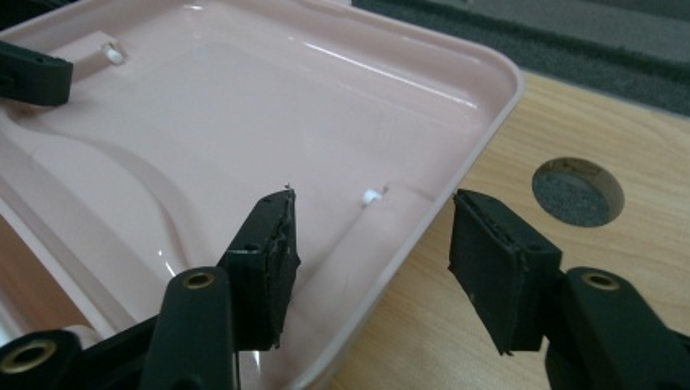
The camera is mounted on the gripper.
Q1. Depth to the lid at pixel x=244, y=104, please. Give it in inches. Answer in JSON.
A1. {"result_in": 7.9}

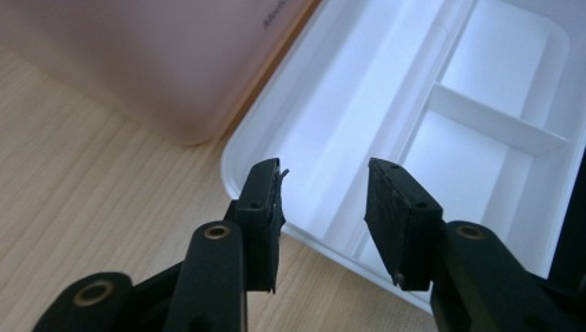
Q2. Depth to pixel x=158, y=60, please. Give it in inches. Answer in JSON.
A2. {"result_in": 4.6}

